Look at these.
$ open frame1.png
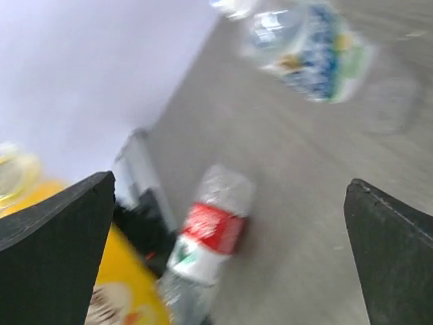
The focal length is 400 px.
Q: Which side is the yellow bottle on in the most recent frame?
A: left
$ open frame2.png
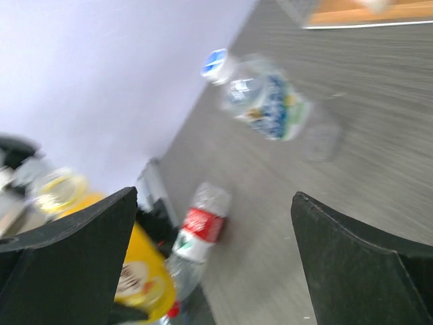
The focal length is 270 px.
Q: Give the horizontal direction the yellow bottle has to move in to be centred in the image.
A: right
